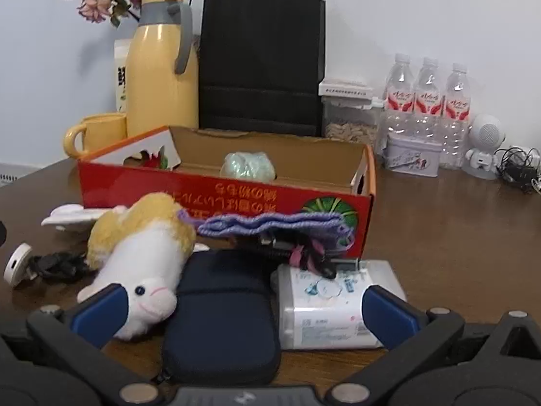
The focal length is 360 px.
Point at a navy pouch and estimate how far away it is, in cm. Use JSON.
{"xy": [222, 330], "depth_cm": 21.2}
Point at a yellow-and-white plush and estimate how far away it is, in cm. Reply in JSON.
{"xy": [142, 247], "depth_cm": 24.2}
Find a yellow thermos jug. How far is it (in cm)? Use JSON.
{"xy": [161, 65], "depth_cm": 58.6}
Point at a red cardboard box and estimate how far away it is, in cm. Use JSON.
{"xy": [322, 174], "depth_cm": 53.2}
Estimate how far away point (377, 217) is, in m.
0.44
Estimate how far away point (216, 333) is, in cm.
21.0
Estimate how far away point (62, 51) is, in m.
0.89
